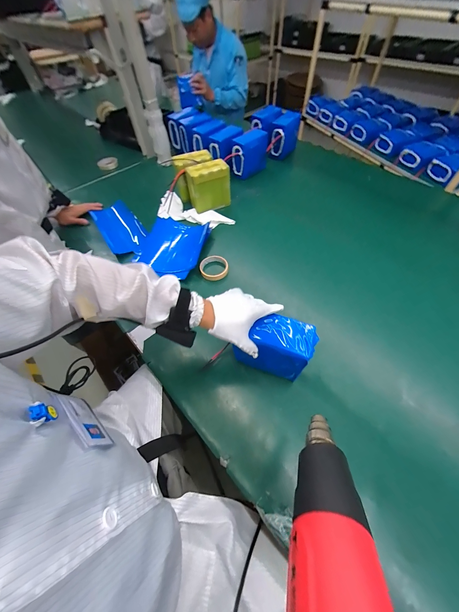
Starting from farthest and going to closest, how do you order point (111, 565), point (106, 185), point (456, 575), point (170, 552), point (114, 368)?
1. point (114, 368)
2. point (106, 185)
3. point (456, 575)
4. point (170, 552)
5. point (111, 565)

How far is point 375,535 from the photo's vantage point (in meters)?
0.387

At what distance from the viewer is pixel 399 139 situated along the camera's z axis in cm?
115.4

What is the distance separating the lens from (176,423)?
533mm

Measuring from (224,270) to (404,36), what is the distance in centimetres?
246.7

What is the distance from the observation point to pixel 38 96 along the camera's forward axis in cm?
160.4

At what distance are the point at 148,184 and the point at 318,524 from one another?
116.8cm

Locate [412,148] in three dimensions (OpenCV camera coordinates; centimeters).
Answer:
(87.1, -75.2, 108.5)

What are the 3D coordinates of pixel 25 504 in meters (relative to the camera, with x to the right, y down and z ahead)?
(-0.162, 0.158, 0.181)

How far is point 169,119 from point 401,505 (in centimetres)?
154.6

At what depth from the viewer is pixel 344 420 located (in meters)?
0.489

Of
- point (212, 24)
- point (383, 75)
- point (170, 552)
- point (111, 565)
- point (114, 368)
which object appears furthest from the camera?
point (383, 75)

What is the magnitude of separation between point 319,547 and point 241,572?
0.310 meters

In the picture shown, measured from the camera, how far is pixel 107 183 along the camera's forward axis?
1.004m

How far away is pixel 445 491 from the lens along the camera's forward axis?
393mm

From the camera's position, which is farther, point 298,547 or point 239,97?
point 239,97

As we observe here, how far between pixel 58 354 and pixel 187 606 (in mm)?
852

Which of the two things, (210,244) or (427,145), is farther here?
(427,145)

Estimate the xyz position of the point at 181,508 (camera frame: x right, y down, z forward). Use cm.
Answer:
(-8.2, 34.6, 38.8)

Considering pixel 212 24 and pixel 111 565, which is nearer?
pixel 111 565

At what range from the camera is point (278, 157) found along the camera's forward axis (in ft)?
3.416

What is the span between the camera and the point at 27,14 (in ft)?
2.546

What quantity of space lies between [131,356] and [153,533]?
3.441 feet
